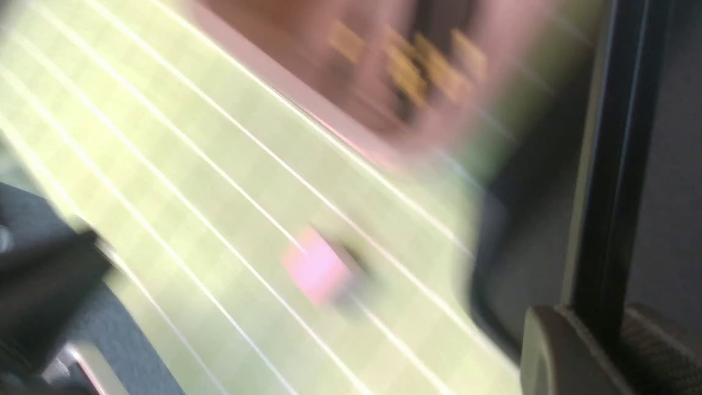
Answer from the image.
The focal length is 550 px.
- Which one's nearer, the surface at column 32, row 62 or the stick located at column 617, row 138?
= stick located at column 617, row 138
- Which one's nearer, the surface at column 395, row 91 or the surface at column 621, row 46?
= surface at column 621, row 46
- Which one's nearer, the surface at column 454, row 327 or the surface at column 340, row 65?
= surface at column 454, row 327
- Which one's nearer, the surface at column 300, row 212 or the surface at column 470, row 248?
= surface at column 470, row 248
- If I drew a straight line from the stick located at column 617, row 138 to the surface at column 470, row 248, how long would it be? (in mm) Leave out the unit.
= 262
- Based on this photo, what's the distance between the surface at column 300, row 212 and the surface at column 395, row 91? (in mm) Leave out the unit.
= 112
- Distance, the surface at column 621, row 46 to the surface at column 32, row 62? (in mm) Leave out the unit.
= 628
